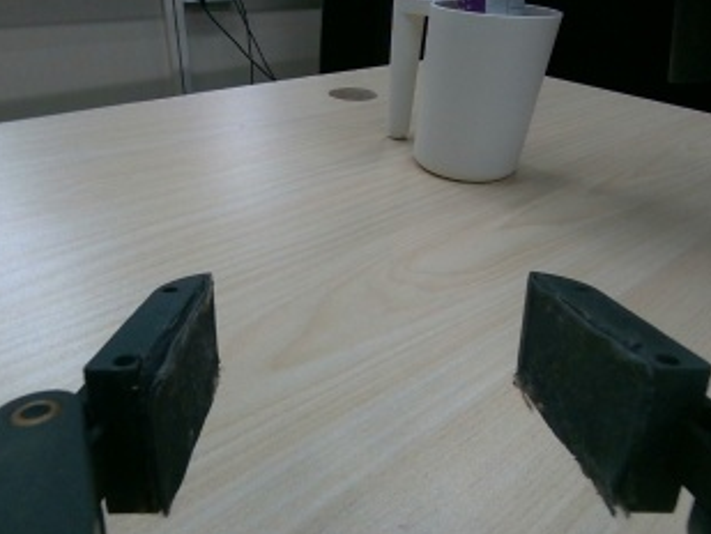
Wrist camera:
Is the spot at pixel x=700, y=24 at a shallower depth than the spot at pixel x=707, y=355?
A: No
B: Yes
A
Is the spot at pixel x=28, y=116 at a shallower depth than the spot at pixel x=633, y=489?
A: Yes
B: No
B
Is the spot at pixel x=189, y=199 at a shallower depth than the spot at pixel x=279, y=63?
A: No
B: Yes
B
